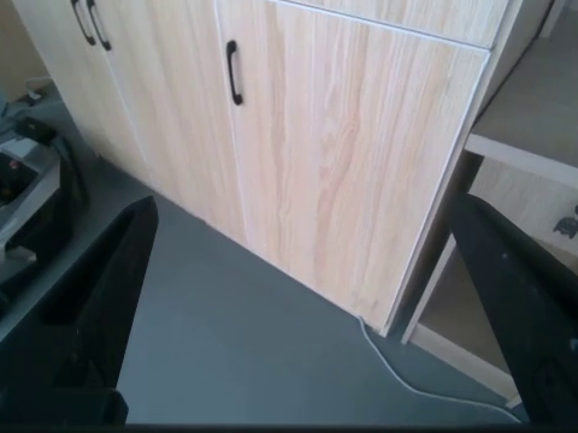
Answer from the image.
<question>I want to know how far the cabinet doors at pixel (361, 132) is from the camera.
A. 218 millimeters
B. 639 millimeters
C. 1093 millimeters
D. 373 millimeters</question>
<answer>B</answer>
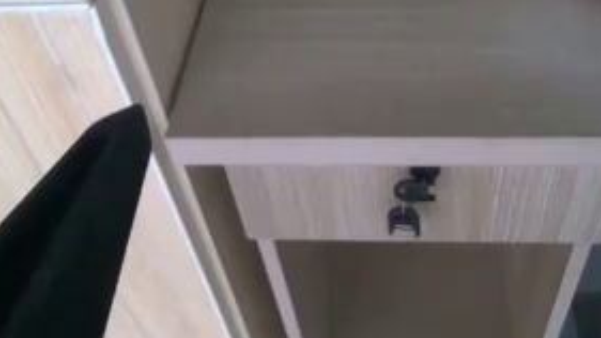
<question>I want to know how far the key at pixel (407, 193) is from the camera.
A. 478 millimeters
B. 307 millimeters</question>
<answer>A</answer>
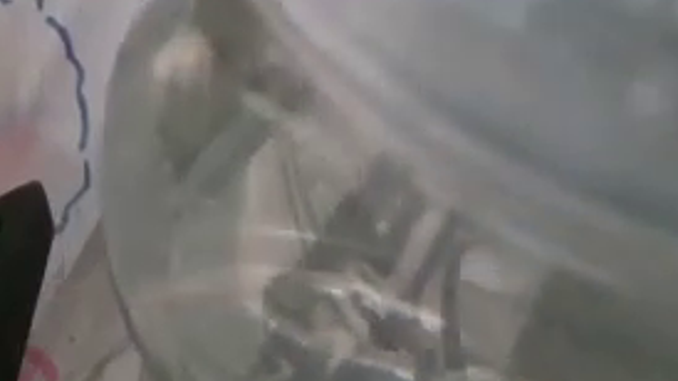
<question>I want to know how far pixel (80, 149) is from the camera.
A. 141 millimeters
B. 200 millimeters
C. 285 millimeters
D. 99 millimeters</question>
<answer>B</answer>
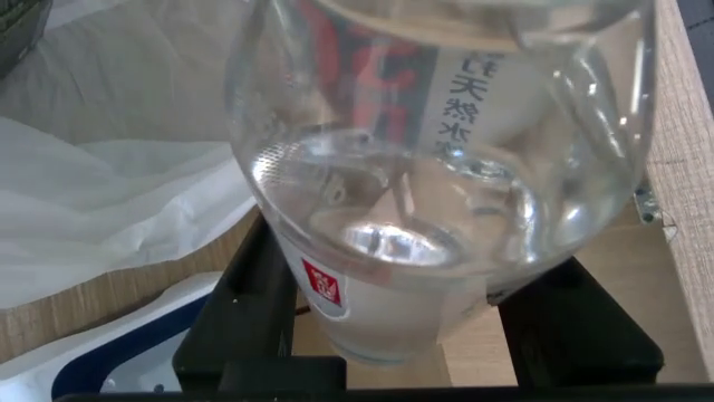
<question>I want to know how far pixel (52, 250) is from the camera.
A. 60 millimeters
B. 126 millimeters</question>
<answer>B</answer>
